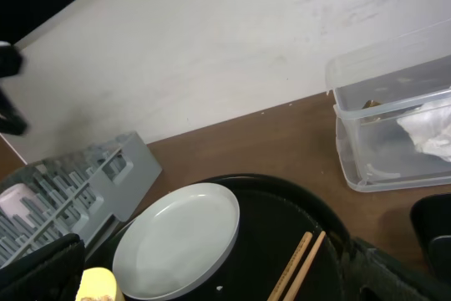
- I need the approach-axis distance from the fingertips to the white tissue at x=441, y=124. Answer in inches.
- 6.8 inches
- how much to nudge the hand left or right for the white tissue at x=441, y=124
Answer in inches.
- right by 8.6 inches
